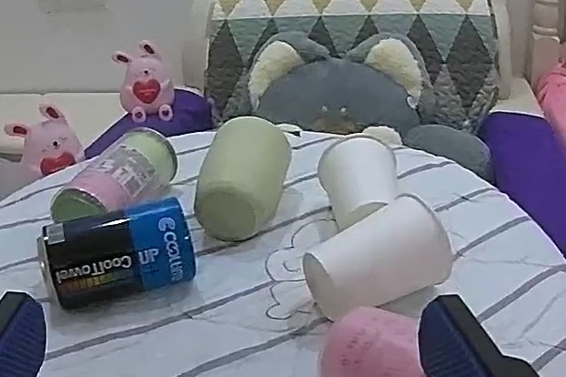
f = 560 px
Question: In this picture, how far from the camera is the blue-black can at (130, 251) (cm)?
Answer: 38.6 centimeters

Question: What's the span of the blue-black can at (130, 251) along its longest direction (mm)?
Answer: 106 millimeters

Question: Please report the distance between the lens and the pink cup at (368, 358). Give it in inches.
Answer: 10.6 inches

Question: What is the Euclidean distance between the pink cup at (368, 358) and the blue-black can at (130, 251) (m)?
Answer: 0.186 meters

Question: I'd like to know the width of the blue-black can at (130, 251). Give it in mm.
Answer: 60 millimeters

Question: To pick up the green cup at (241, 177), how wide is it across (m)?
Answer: 0.071 meters

